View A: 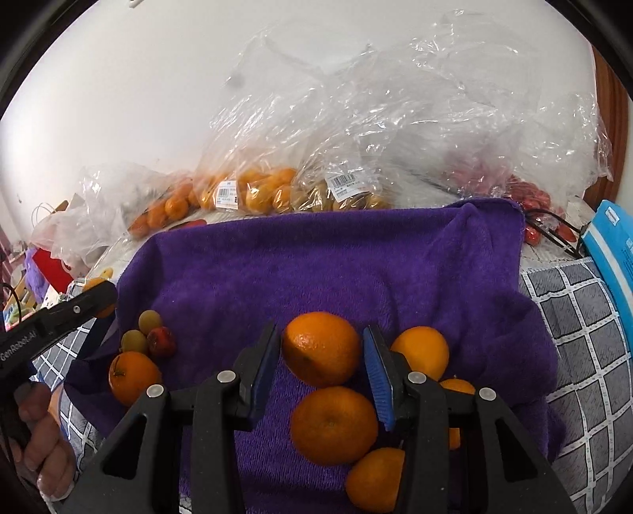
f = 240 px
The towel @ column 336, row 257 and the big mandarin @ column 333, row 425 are 5.3 inches apart.
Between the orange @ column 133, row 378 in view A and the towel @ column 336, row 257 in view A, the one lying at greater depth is the towel.
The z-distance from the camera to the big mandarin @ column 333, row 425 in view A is 3.4 inches.
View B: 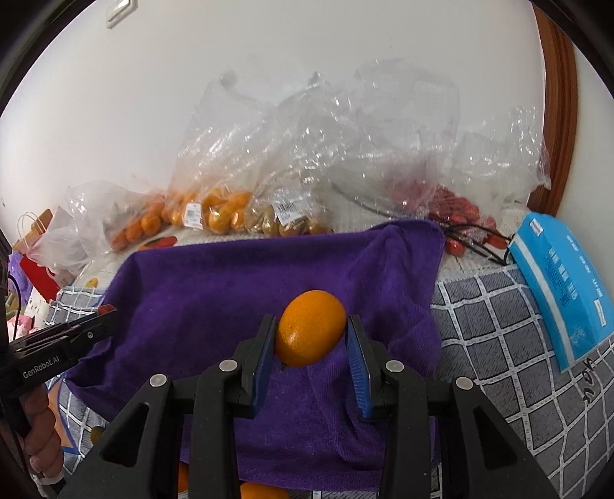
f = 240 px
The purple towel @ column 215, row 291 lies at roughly 9.3 inches from the camera.
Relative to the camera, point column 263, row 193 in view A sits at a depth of 10.7 inches.
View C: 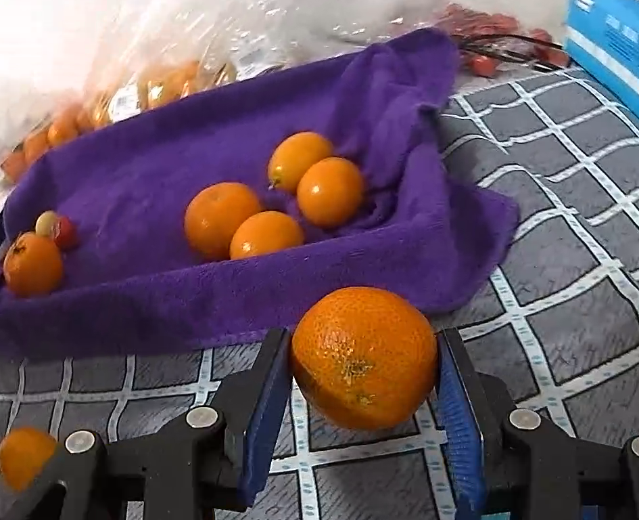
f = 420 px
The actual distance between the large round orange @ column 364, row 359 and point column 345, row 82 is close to 8.9 inches.
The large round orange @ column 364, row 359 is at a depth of 4.0 inches.
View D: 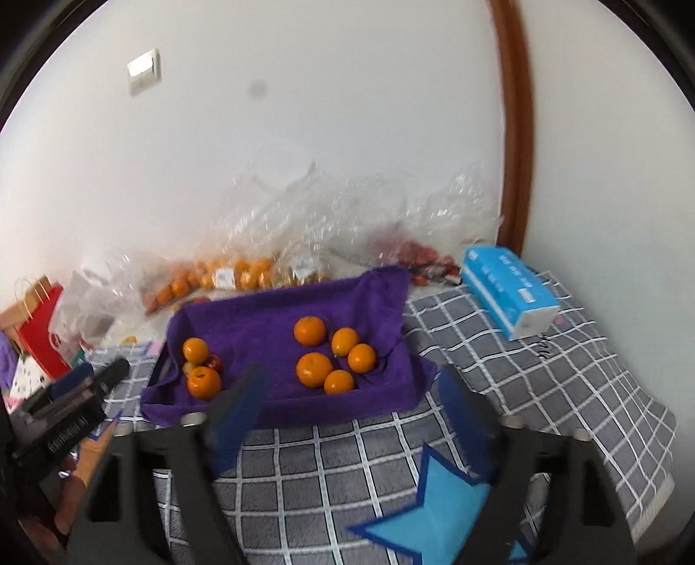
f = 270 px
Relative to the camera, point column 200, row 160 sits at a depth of 16.9 inches.
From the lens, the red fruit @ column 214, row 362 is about 12.2 inches away.
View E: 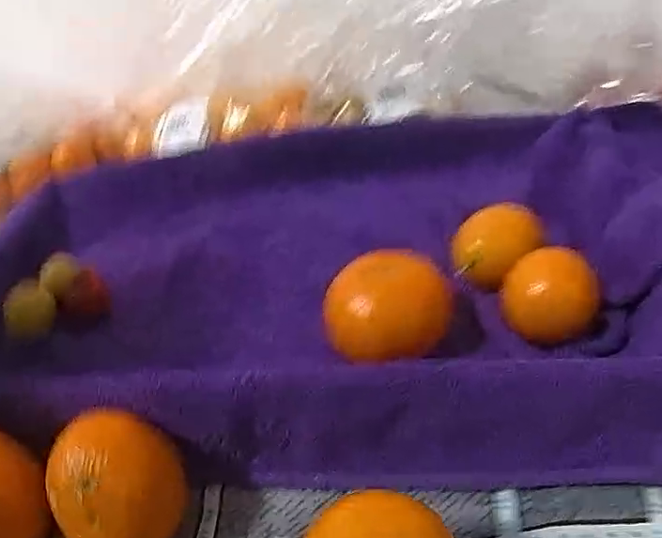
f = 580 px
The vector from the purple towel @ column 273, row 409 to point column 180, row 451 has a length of 1.3 inches.
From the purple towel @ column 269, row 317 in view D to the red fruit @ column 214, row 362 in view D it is 4.7 inches.
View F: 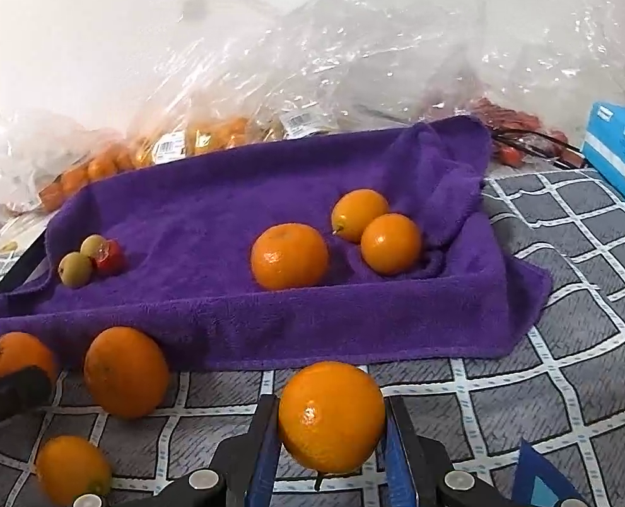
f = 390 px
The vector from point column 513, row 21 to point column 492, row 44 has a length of 1.9 inches.
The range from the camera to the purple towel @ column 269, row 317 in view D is 15.9 inches.
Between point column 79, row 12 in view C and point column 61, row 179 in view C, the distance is 10.3 inches.
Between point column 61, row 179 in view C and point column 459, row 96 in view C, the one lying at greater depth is point column 61, row 179 in view C.
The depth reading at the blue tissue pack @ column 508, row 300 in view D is 12.1 inches.
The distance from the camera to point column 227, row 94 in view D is 14.3 inches.
